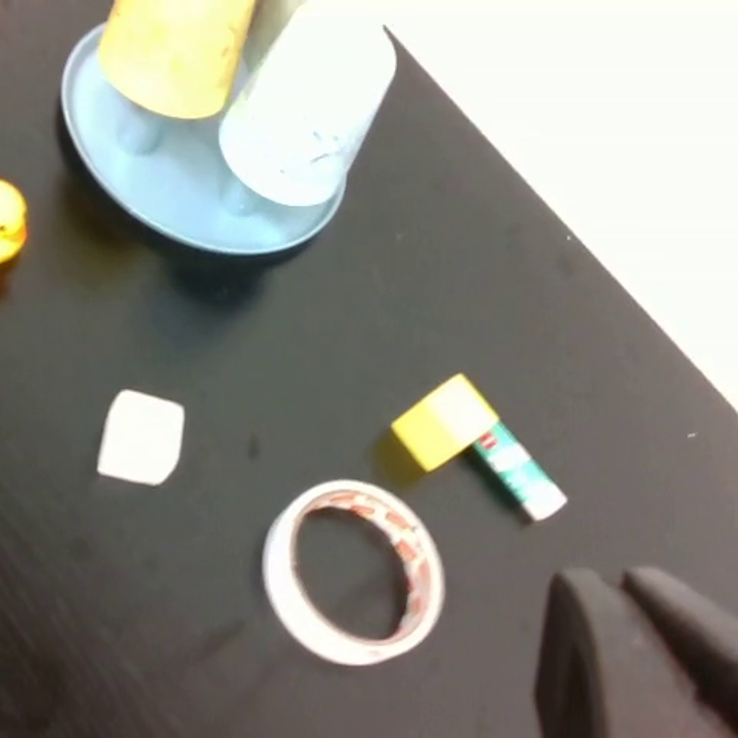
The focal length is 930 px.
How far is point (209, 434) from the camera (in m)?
0.52
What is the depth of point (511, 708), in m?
0.50
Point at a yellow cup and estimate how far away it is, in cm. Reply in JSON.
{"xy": [169, 53], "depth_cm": 50.1}
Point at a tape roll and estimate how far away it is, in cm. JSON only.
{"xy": [360, 498], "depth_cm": 51.0}
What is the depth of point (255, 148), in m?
0.53
